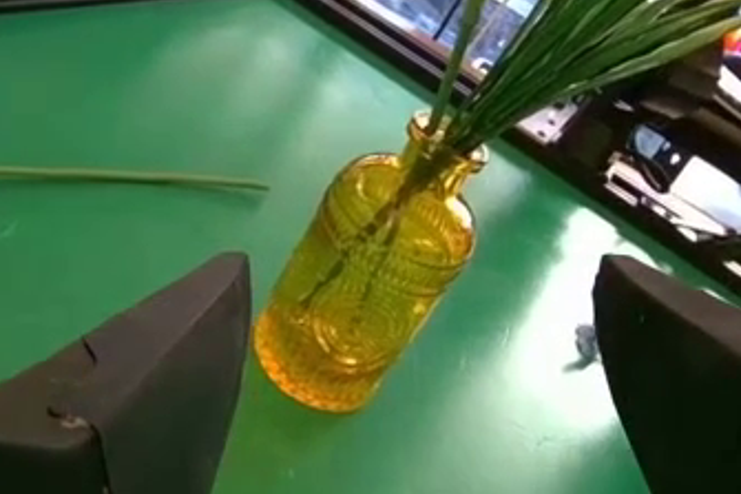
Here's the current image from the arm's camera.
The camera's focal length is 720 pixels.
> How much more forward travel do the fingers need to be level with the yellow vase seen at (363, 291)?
Still 6.2 in.
